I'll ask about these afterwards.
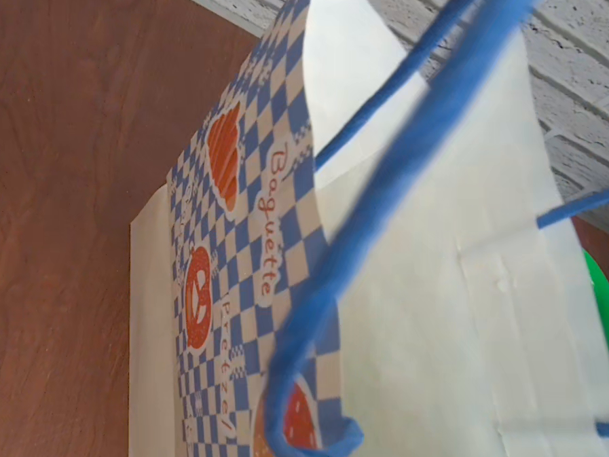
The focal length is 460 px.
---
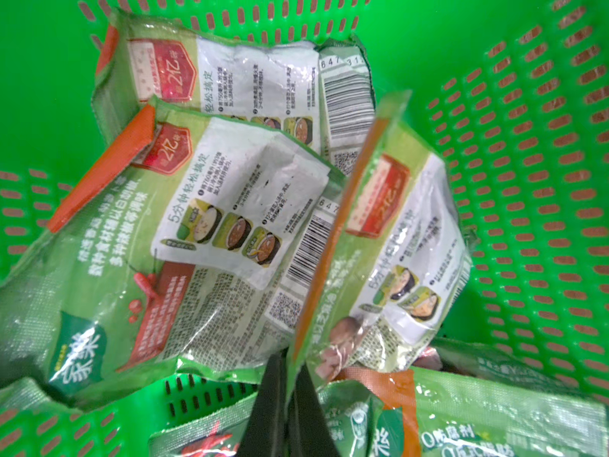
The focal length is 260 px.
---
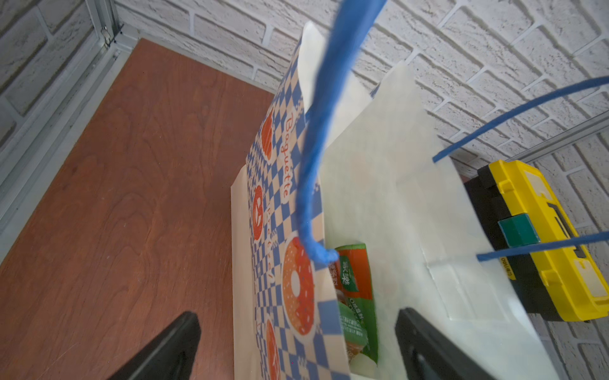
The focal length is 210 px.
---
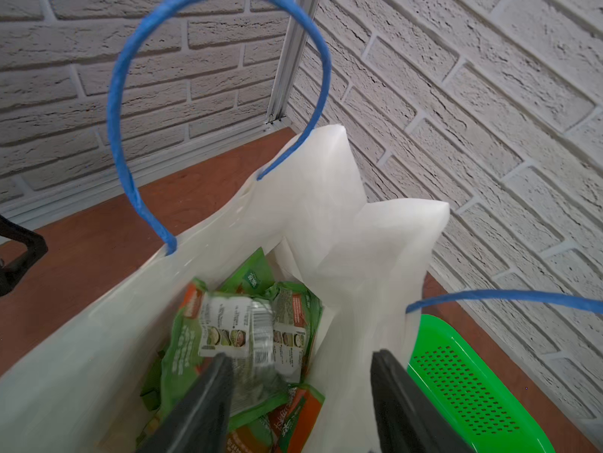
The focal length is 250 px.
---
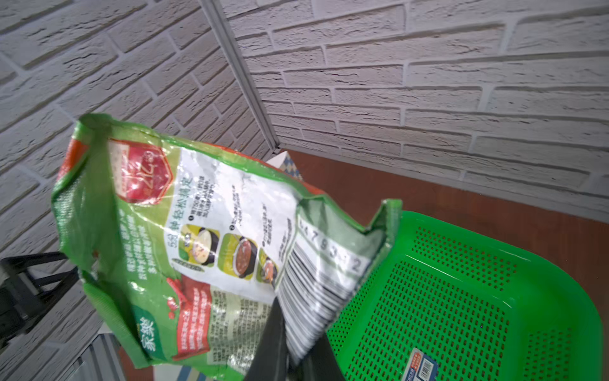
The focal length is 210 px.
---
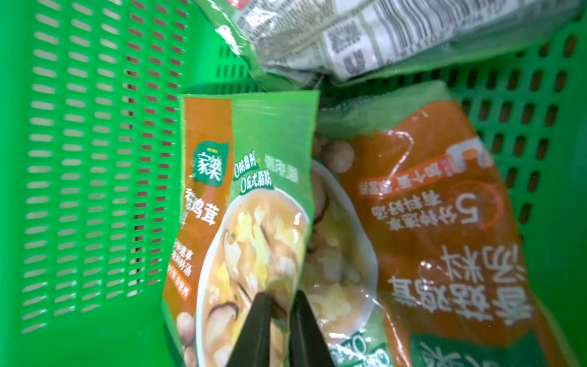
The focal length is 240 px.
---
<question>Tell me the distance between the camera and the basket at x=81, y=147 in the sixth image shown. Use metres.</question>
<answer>0.120 m</answer>
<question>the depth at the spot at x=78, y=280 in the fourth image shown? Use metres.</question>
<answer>0.335 m</answer>
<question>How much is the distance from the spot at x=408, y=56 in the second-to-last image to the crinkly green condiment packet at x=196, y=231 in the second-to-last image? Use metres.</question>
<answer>0.448 m</answer>
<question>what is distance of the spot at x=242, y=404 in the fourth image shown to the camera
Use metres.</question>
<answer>0.196 m</answer>
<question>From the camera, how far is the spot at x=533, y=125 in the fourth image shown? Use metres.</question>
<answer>0.355 m</answer>
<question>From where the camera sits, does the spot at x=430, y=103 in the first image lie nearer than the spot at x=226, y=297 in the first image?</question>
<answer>yes</answer>
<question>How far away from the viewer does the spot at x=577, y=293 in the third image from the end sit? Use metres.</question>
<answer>0.419 m</answer>
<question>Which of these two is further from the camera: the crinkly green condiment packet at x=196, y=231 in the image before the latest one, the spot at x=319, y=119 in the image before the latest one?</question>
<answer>the spot at x=319, y=119 in the image before the latest one</answer>
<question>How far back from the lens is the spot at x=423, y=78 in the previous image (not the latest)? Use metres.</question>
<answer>0.393 m</answer>
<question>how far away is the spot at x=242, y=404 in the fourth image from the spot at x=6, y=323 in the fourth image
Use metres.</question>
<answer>0.310 m</answer>
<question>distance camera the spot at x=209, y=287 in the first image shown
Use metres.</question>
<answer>0.214 m</answer>
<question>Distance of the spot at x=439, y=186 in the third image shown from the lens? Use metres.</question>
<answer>0.171 m</answer>
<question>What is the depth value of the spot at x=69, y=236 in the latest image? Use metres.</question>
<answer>0.126 m</answer>
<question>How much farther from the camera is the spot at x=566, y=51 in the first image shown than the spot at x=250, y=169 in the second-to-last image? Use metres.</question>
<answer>0.516 m</answer>
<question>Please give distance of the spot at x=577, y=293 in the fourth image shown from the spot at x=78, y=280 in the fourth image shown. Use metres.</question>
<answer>0.758 m</answer>
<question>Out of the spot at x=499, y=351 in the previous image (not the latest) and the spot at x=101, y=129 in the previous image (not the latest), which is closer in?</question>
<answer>the spot at x=101, y=129 in the previous image (not the latest)</answer>
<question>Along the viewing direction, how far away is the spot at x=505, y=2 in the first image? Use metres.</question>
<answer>0.089 m</answer>
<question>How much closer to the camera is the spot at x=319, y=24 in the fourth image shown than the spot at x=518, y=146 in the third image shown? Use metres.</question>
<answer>0.189 m</answer>
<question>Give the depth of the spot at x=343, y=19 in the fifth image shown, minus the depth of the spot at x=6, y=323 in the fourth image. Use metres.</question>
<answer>0.112 m</answer>
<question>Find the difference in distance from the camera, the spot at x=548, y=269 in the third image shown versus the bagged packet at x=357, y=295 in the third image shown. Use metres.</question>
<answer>0.176 m</answer>
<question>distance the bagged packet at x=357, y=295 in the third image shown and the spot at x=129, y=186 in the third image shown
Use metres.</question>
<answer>0.346 m</answer>
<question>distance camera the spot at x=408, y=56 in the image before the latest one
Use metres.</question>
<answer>0.383 m</answer>
